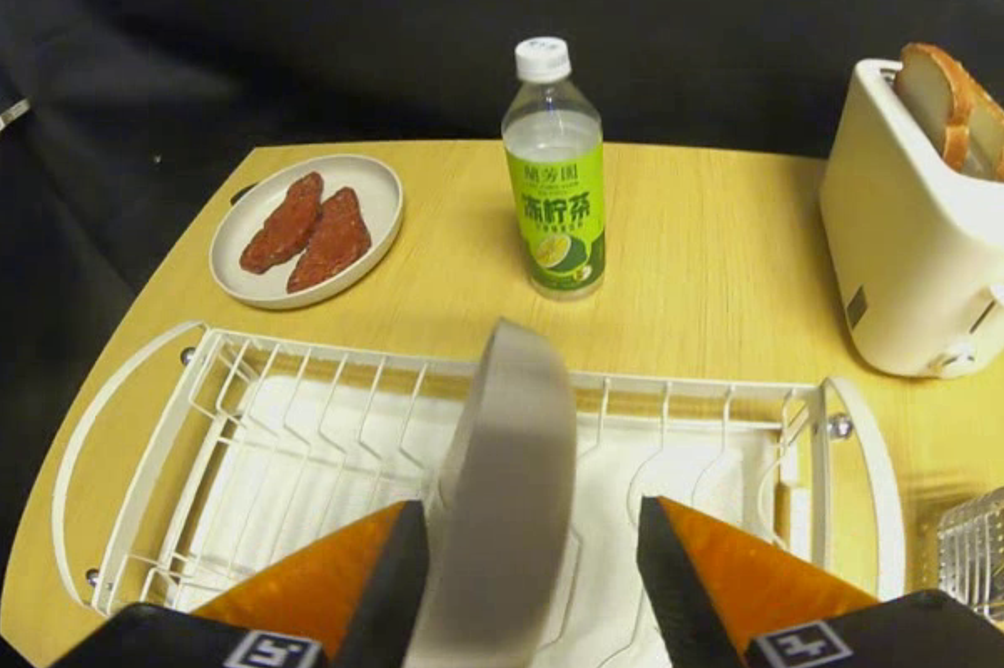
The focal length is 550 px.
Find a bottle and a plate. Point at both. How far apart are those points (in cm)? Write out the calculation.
Bottle: pixel (557, 124), depth ~ 29.8 cm
Plate: pixel (348, 171), depth ~ 54.2 cm
Offset across the image ~ 21.4 cm
Depth offset = 54.2 - 29.8 = 24.4 cm
Total distance = sqrt(offset across the image**2 + depth offset**2) = sqrt(21.4**2 + 24.4**2) = 32.5 cm
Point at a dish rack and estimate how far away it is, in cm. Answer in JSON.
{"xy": [303, 430], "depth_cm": 35.4}
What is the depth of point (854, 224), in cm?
35.3
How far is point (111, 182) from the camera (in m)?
0.675
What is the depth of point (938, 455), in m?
0.282
